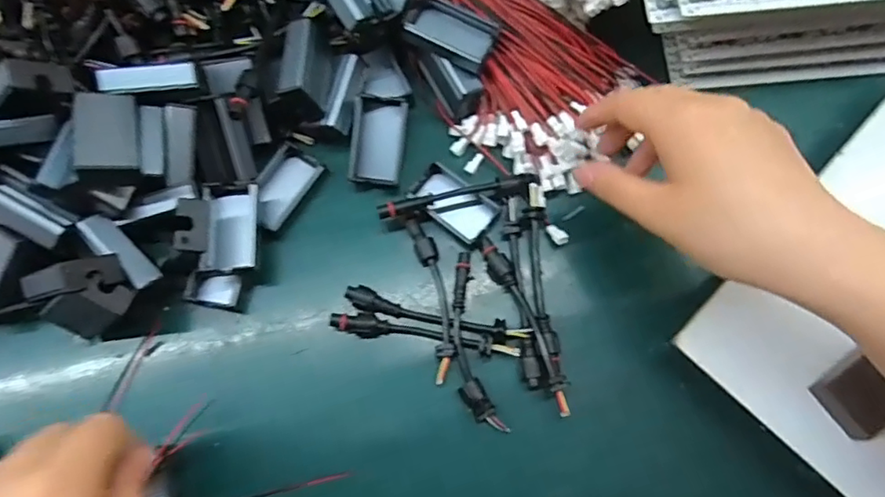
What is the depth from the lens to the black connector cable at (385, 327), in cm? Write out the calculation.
Opposite edges: (329, 323), (520, 348)
True size across the view ~ 10.9 cm
Size in pixels = sqrt((520 - 329)**2 + (348 - 323)**2) = 193 px
Focal length ~ 570 px
Distance from the camera = focal length * true size / size in pixels = 570 * 10.9 / 193 = 32.2 cm
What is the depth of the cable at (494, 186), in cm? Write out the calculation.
Opposite edges: (377, 212), (538, 183)
True size across the view ~ 9.7 cm
Size in pixels = sqrt((538 - 377)**2 + (212 - 183)**2) = 164 px
Distance from the camera = focal length * true size / size in pixels = 570 * 9.7 / 164 = 33.7 cm
